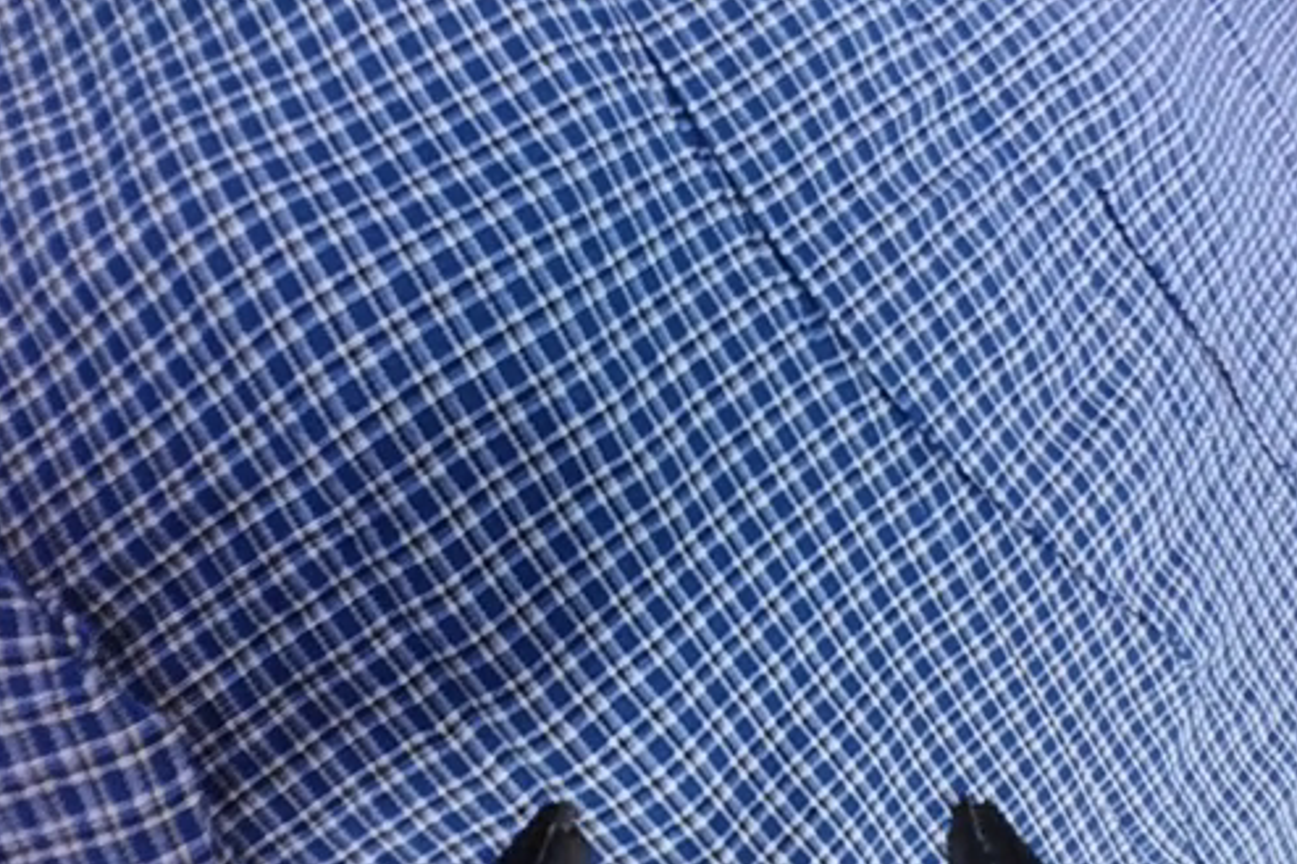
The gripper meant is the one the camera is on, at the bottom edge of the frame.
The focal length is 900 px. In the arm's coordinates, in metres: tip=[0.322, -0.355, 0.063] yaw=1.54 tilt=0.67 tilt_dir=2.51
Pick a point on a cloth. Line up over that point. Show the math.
Cloth: pixel (749, 316)
Where the gripper would land: (635, 721)
Offset right in the picture ≈ 0.020 m
Offset up in the picture ≈ 0.071 m
Picture right, in the arm's axes = (cos(yaw), sin(yaw)) = (cos(1.54), sin(1.54)) = (0.031, 1.000)
Picture up, in the arm's axes = (-sin(yaw), cos(yaw)) = (-1.000, 0.031)
Move = offset right × picture right + offset up × picture up = 0.020 × (0.031, 1.000) + 0.071 × (-1.000, 0.031) = (-0.070, 0.022) m
Target = tip + move = (0.322, -0.355) + (-0.070, 0.022) = (0.252, -0.333) m
Length of the move = √((-0.070)² + 0.022²) = 0.073 m
Already lined up (within 0.02 m)? 0.073 ≥ 0.02, so no
